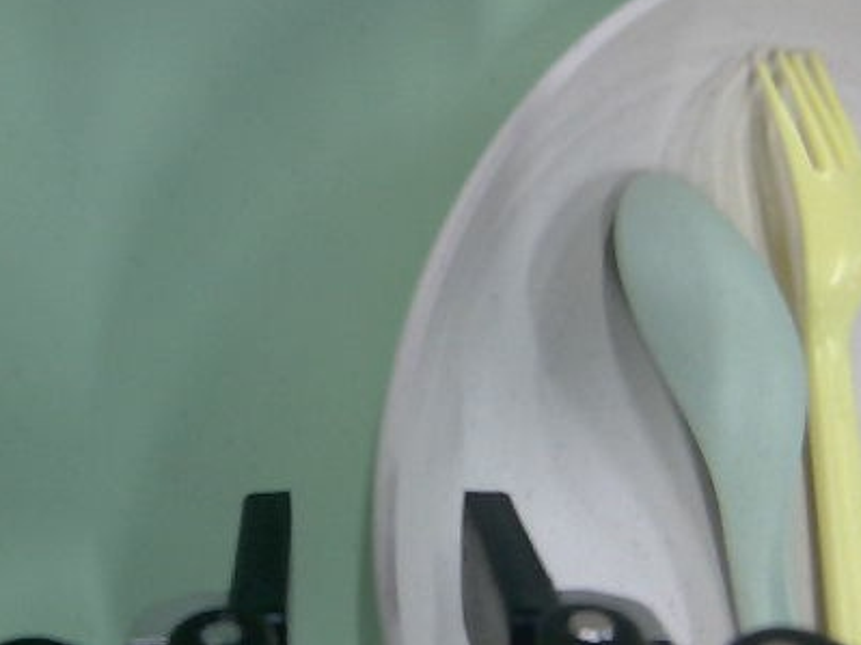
[request] how far left or right do the fingers have to go to be in line with the fork
Use centimetres.
[reply] right 8.7 cm
[request] How far does the hand have to reach forward to get level with the fork? Use centimetres.
[reply] 4.7 cm
[request] My camera shows the fork; should I move up or down in this frame to point straight at it?
[reply] up
